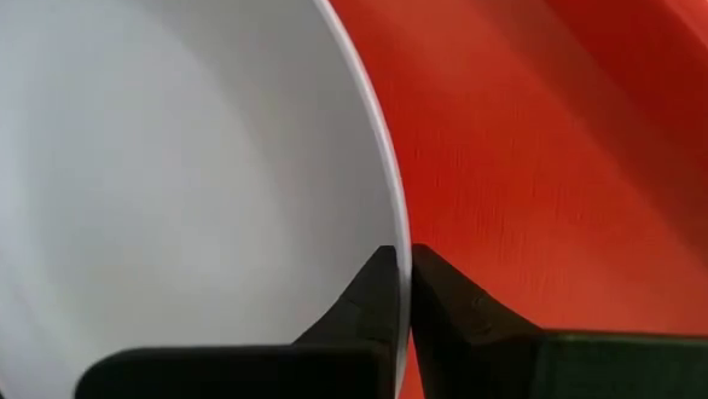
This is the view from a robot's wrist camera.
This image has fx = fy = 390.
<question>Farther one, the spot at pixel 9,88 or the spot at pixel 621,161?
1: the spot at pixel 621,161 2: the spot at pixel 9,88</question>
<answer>2: the spot at pixel 9,88</answer>
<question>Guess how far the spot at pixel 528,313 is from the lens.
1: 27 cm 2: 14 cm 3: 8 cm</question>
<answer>2: 14 cm</answer>
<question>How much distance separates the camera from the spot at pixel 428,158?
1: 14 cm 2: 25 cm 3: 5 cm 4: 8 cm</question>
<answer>1: 14 cm</answer>
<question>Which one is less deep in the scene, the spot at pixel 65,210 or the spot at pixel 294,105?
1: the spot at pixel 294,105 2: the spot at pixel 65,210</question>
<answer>1: the spot at pixel 294,105</answer>
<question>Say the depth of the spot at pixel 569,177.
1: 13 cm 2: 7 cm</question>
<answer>1: 13 cm</answer>
